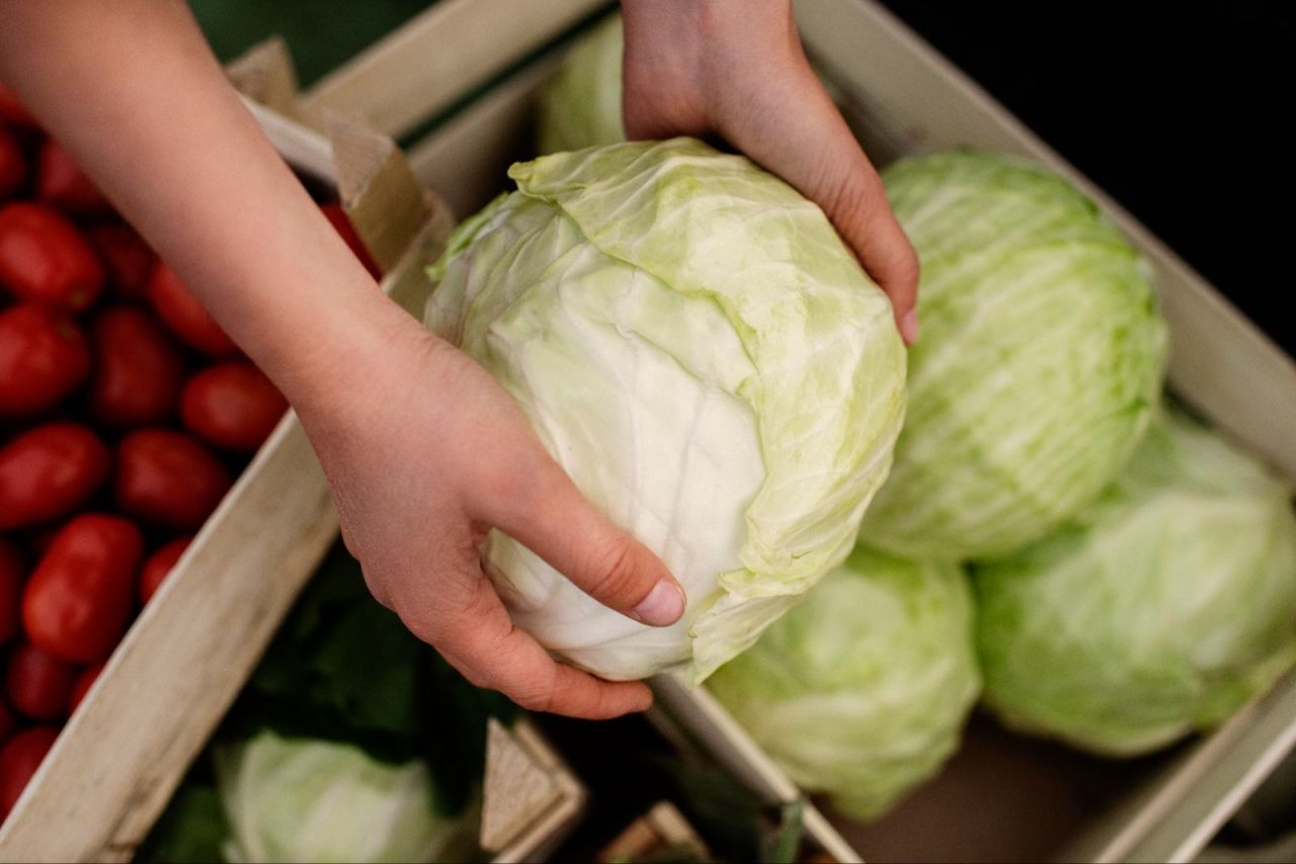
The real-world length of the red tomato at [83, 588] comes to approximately 7.8 centimeters.
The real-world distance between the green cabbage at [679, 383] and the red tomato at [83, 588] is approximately 29.8 centimeters.
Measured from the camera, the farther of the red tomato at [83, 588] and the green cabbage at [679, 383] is the red tomato.
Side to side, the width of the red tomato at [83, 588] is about 4.5 centimeters.
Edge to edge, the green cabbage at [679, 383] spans 17.4 centimeters.
